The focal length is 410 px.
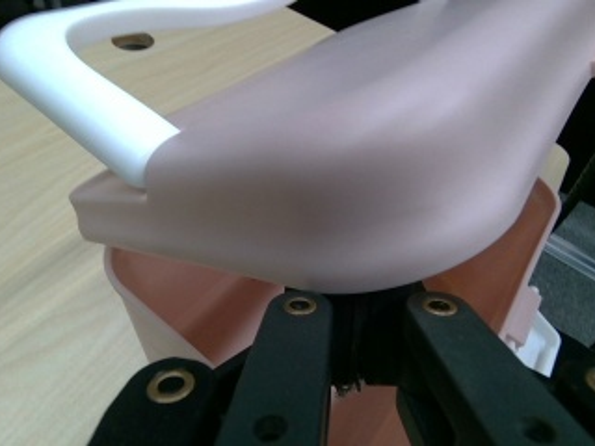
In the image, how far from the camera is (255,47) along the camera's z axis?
0.54 meters

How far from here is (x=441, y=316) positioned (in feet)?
0.23

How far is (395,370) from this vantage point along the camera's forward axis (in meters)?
0.08

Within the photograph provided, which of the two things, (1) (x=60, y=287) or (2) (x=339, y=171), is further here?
(1) (x=60, y=287)

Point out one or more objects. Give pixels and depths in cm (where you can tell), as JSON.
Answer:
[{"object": "box wall", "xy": [185, 298]}, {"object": "lid", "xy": [363, 158], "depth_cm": 7.3}]

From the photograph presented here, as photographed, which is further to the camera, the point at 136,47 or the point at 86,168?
the point at 136,47

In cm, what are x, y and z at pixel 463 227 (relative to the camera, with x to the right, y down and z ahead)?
(3.3, 0.1, 8.0)

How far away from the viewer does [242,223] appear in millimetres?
89

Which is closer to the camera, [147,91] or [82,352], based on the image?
[82,352]

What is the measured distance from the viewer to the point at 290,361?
61 mm

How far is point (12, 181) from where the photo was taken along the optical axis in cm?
34.2

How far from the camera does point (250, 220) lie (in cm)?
8.7

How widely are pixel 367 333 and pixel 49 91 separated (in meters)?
0.12

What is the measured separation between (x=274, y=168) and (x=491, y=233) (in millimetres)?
47

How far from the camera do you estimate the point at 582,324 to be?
113.9cm

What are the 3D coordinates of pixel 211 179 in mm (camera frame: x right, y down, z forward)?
(-19, -10, 89)

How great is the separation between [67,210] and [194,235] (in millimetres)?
279

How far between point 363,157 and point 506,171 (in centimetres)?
3.6
